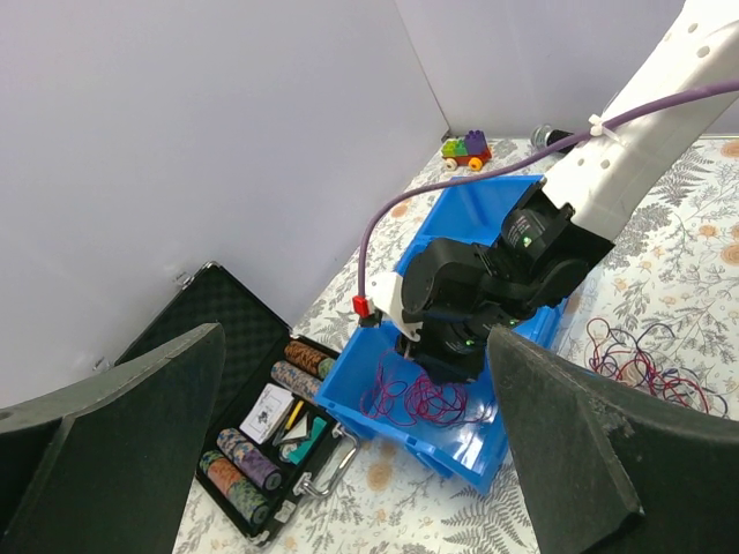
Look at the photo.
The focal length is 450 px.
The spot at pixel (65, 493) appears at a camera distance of 7.0 centimeters.
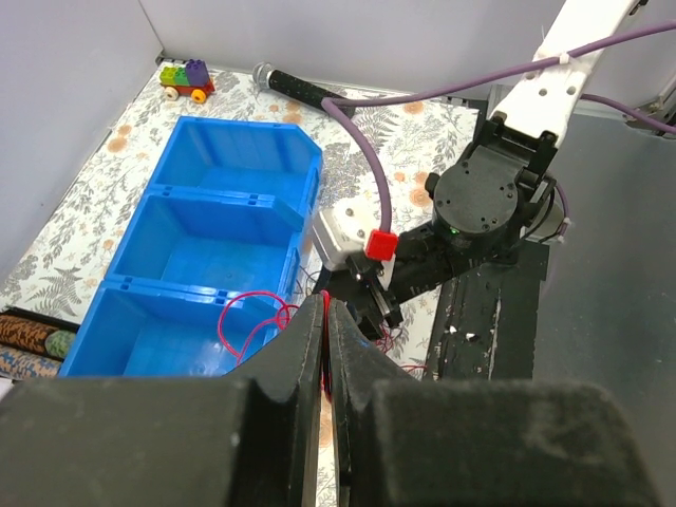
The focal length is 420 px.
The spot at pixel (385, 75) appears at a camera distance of 85.6 centimeters.
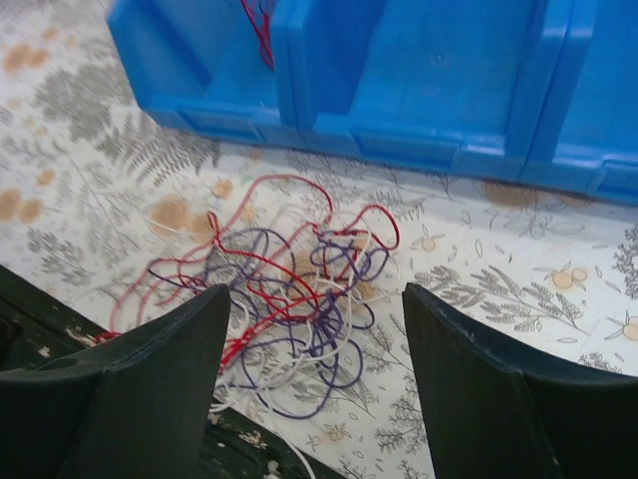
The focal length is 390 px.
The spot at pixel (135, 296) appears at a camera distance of 34.2 centimeters.
